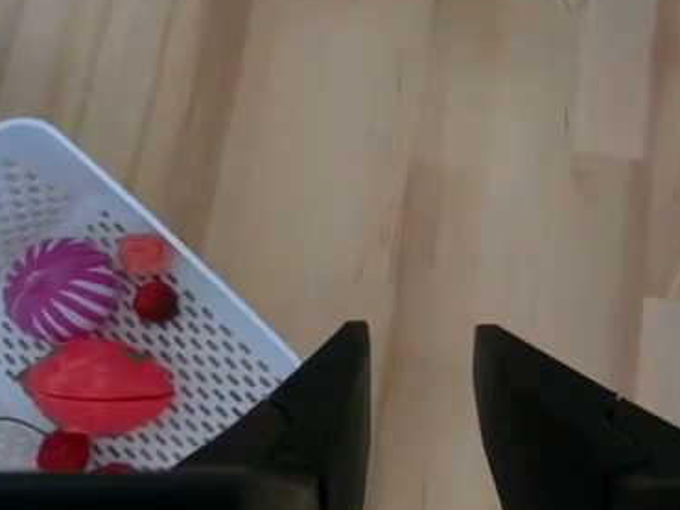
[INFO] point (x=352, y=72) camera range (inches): 14.1
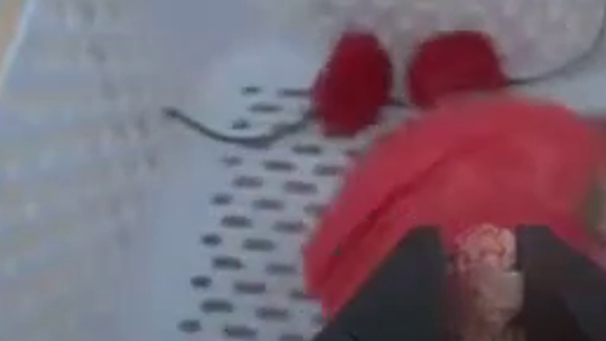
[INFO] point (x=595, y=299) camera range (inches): 3.1
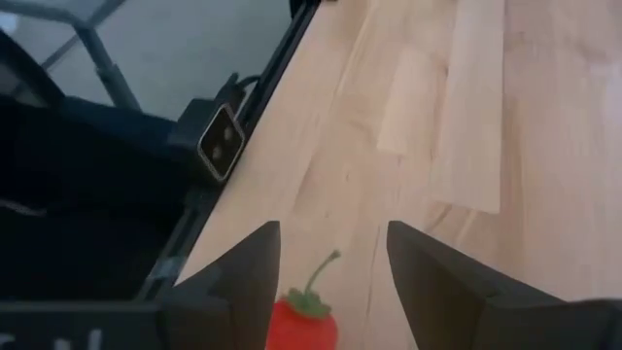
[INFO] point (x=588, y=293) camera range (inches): 7.1
